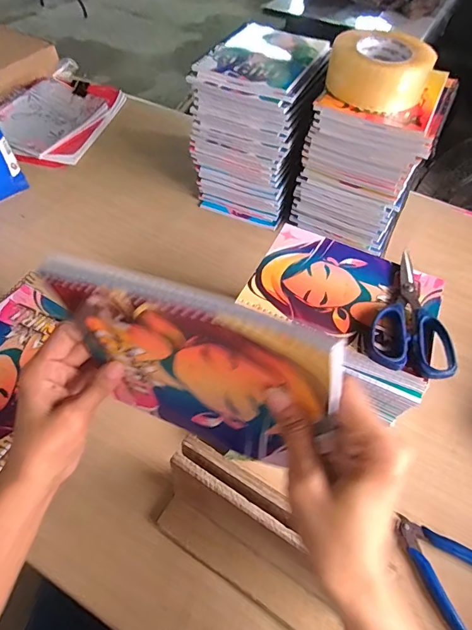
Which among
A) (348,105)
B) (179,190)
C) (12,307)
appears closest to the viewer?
(12,307)

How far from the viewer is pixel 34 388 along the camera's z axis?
0.948 feet

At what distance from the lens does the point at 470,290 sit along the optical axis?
66.2 cm

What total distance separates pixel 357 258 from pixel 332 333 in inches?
4.99

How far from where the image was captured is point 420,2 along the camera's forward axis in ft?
6.623

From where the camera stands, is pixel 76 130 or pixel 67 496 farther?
pixel 76 130

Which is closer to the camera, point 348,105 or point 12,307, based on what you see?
point 12,307

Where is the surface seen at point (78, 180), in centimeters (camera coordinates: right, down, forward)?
(-31.1, -26.5, 80.2)

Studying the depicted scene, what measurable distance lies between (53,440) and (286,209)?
560 millimetres

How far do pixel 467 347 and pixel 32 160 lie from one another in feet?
2.787

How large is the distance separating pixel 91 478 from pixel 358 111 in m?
0.553

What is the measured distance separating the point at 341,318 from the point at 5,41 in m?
1.173

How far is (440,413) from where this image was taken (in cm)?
53.8

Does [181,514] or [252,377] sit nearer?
[252,377]

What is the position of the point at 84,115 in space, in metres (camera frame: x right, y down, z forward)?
(-0.337, -0.445, 0.904)

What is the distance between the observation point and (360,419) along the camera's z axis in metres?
0.204

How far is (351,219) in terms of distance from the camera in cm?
66.4

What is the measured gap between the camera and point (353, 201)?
639 millimetres

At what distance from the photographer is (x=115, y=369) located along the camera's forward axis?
31.0 centimetres

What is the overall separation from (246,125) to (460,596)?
0.642 metres

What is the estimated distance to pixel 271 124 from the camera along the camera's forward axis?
0.590 metres

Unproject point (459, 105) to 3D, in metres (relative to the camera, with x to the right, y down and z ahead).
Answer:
(1.296, -1.216, 2.349)

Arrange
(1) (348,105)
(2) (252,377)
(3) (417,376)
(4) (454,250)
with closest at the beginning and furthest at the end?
(2) (252,377) < (3) (417,376) < (1) (348,105) < (4) (454,250)
